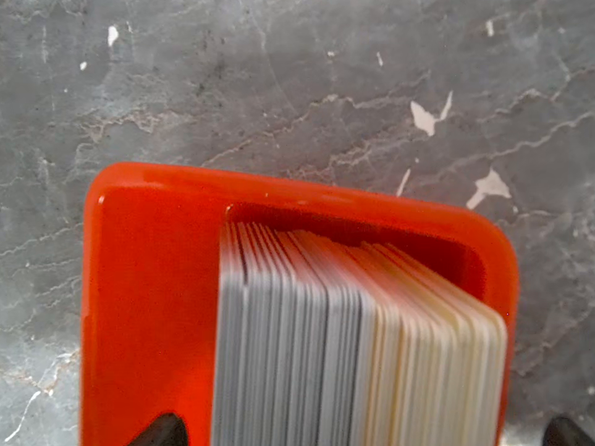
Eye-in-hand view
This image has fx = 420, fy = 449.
Question: closer to camera: the spot at pixel (10, 391) or the cards near (350, 372)?
Answer: The cards near (350, 372).

Question: How much distance separates the camera from the spot at pixel (57, 180)? Measure in cm.
Answer: 17.2 cm.

Question: Does the camera see the spot at pixel (474, 96) from a shorter distance than the spot at pixel (2, 183)?
Answer: Yes.

Question: How far apart, point to point, are the spot at pixel (2, 183) and the cards near (350, 372)? Measure in cm.
Answer: 17.2 cm.

